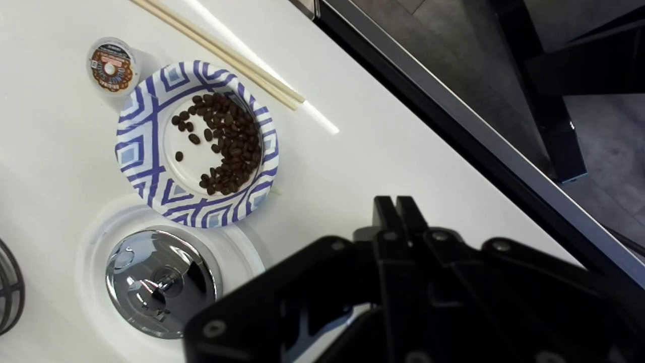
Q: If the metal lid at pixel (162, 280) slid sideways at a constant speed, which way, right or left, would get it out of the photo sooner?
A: Left
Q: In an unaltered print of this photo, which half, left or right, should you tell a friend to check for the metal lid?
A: Left
